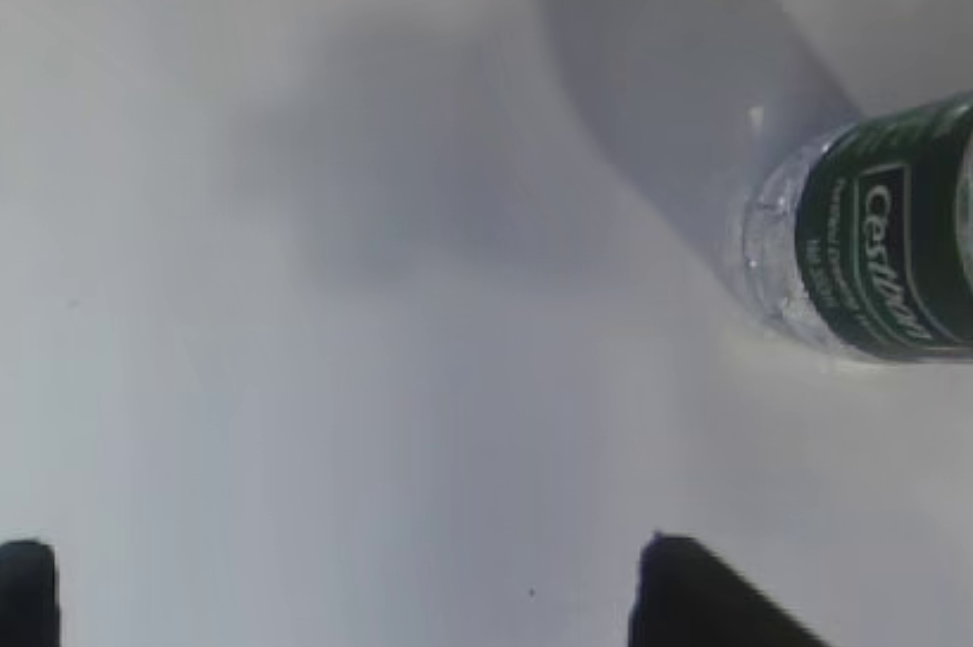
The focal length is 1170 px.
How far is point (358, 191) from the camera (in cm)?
28.6
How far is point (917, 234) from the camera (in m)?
0.24
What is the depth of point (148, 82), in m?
0.28
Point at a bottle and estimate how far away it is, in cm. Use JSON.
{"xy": [921, 236], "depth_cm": 23.7}
